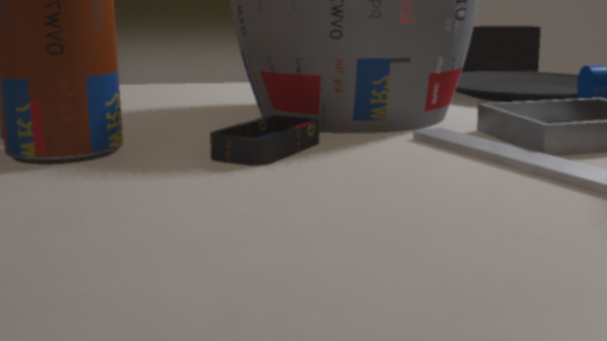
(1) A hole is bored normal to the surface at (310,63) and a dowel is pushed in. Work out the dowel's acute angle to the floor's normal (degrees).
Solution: 76°
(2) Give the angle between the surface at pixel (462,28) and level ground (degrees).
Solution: 80°
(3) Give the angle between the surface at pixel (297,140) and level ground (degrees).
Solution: 90°
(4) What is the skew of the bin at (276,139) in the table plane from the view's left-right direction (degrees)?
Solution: 61°
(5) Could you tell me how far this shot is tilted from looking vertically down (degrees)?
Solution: 75°
